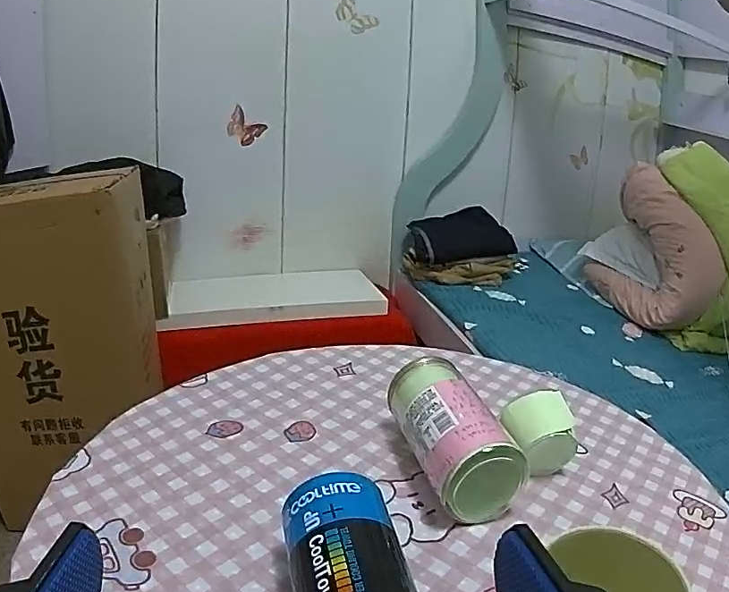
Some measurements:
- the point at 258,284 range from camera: 172 cm
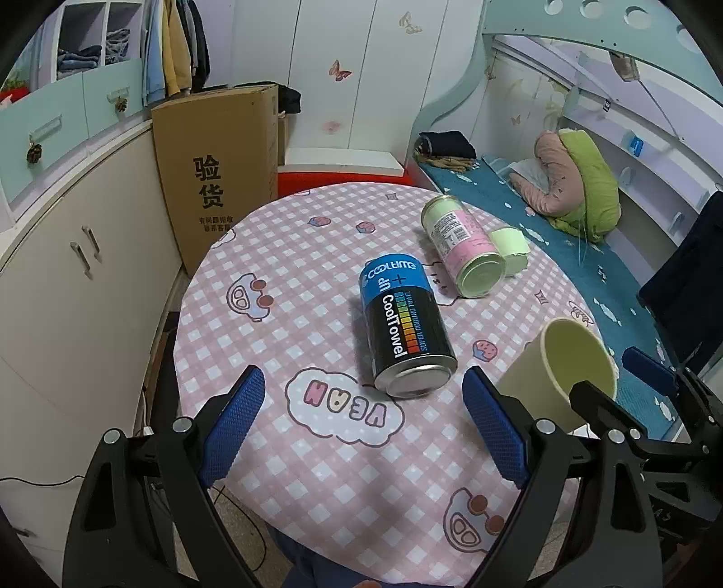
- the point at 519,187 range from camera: 137 cm
